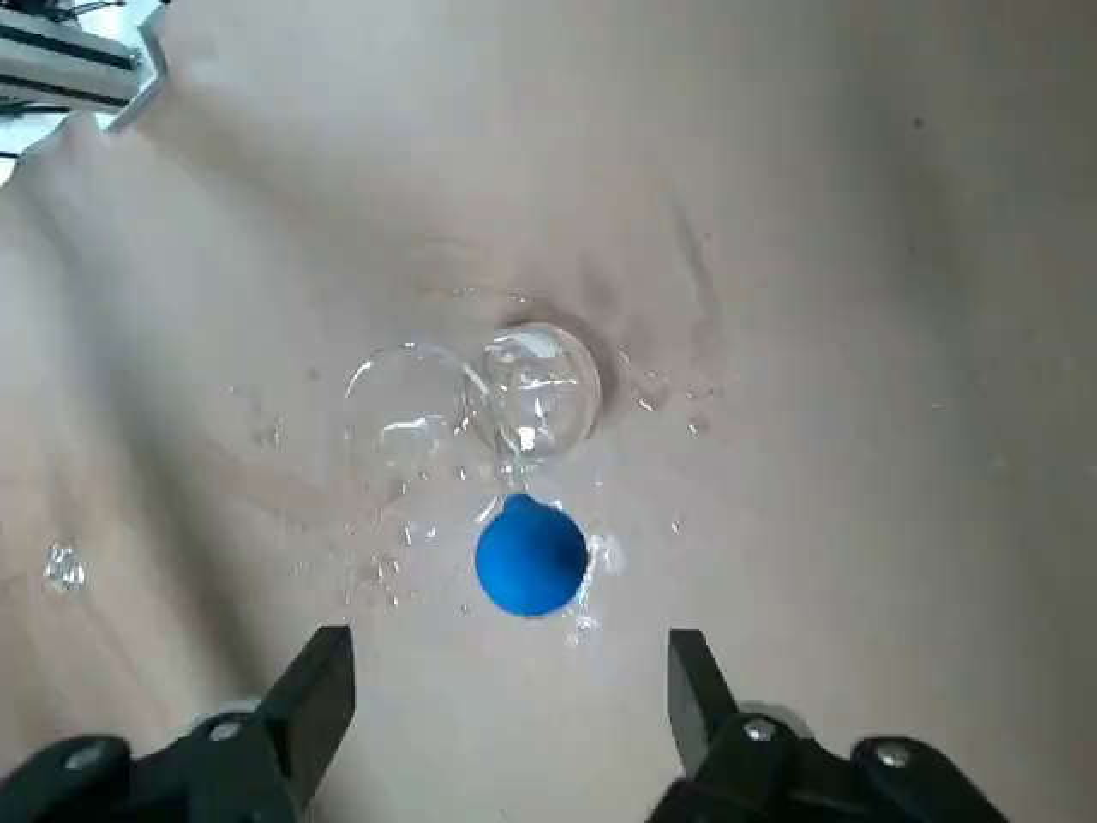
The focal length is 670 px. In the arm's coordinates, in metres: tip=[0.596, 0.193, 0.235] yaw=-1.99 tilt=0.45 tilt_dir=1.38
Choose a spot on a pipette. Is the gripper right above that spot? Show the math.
Pipette: at (532, 554)
Going straight down, the gripper lands at: (575, 583)
Offset right in the image: about -0.011 m
Offset up in the image: about 0.008 m
Image right, in the arm's axes = (cos(yaw), sin(yaw)) = (cos(-1.99), sin(-1.99)) = (-0.407, -0.913)
Image up, in the arm's axes = (-sin(yaw), cos(yaw)) = (0.913, -0.407)
Move = offset right * image right + offset up * image up = -0.011 * (-0.407, -0.913) + 0.008 * (0.913, -0.407) = (0.012, 0.007) m
Target = tip + move = (0.596, 0.193) + (0.012, 0.007) = (0.608, 0.200) m
Length of the move = sqrt(0.012^2 + 0.007^2) = 0.014 m
Lined up (within 0.02 m)? 0.014 < 0.02, so yes
